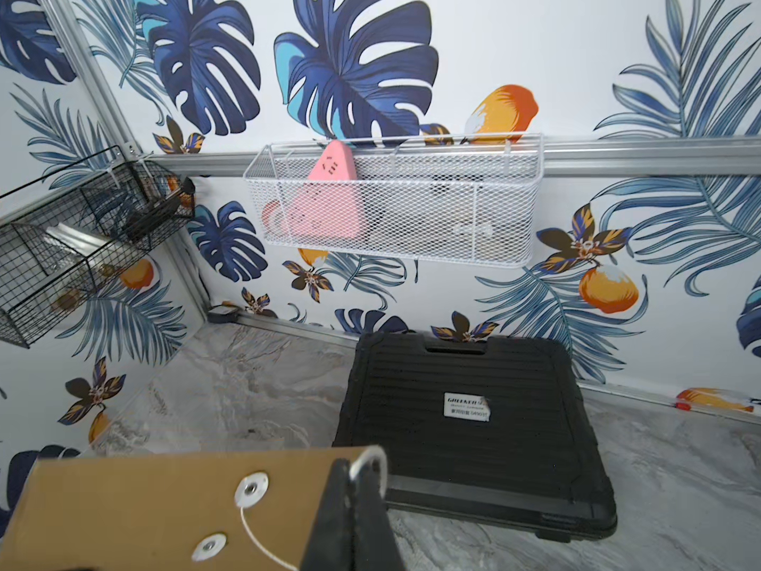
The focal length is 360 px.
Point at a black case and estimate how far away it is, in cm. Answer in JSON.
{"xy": [513, 471], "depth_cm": 48.0}
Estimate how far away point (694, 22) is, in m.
0.357
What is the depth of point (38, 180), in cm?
60.1
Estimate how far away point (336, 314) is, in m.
0.838
